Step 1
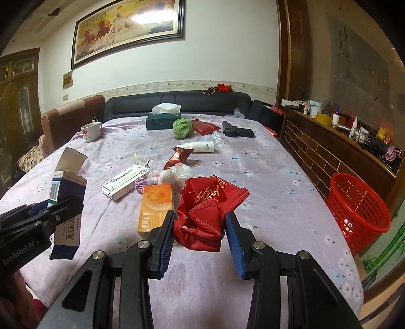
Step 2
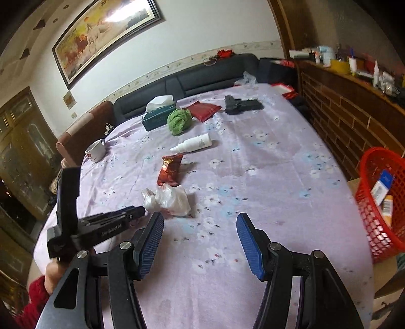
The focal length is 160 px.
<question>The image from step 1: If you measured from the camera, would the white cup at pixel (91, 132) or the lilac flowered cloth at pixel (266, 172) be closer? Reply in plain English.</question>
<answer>Of the white cup at pixel (91, 132) and the lilac flowered cloth at pixel (266, 172), the lower depth value goes to the lilac flowered cloth.</answer>
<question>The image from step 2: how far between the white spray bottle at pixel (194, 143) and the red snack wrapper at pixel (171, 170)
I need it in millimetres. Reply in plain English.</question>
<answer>The distance from the white spray bottle at pixel (194, 143) to the red snack wrapper at pixel (171, 170) is 89 mm.</answer>
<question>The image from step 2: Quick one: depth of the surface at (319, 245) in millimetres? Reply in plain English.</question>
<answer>The distance from the camera to the surface at (319, 245) is 136 mm.</answer>
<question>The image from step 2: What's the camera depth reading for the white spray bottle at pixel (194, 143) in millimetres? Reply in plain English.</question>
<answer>By my estimate, the white spray bottle at pixel (194, 143) is 348 mm from the camera.</answer>
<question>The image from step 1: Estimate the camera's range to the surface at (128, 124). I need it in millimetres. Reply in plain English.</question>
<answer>The surface at (128, 124) appears at a camera distance of 654 mm.</answer>
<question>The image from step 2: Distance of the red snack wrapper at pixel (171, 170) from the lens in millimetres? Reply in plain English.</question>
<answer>Looking through the camera, the red snack wrapper at pixel (171, 170) is about 299 mm away.</answer>
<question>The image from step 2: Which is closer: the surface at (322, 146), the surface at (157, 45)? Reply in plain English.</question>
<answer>Of the surface at (157, 45) and the surface at (322, 146), the one nearer the lens is the surface at (322, 146).</answer>
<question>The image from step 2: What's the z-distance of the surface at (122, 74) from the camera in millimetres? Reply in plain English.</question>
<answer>The distance between the camera and the surface at (122, 74) comes out to 1538 mm.</answer>
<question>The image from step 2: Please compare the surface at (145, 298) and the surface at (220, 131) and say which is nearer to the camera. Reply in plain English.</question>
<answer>When the surface at (145, 298) and the surface at (220, 131) are compared by distance to the camera, the closer is the surface at (145, 298).</answer>
